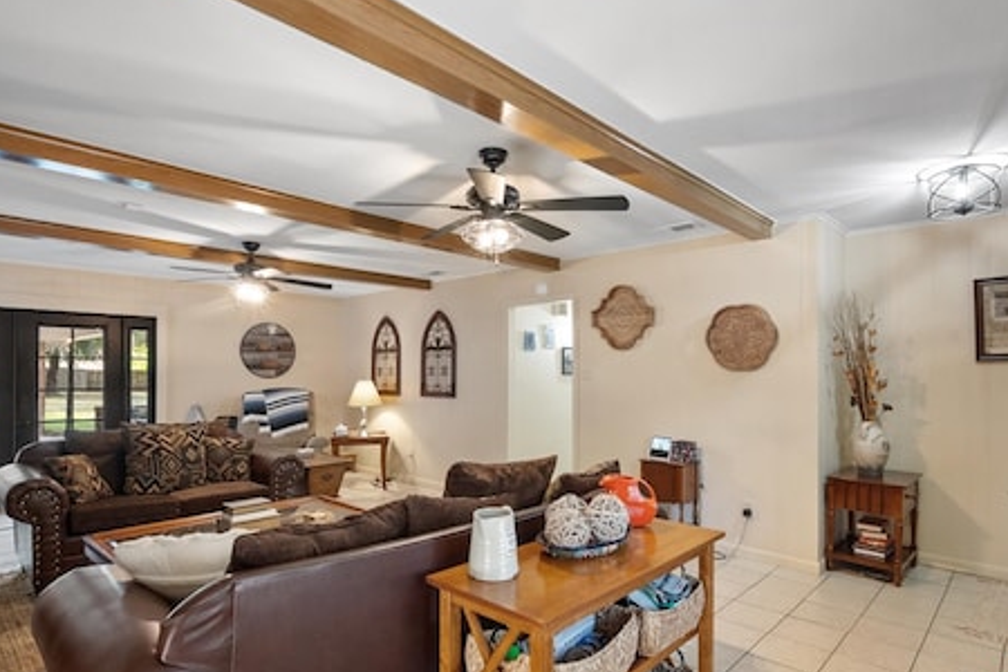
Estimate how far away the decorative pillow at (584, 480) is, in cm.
231.1
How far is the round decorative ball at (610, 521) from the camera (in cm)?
183.9
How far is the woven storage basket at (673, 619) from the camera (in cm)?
185.2
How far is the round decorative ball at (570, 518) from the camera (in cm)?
179.7
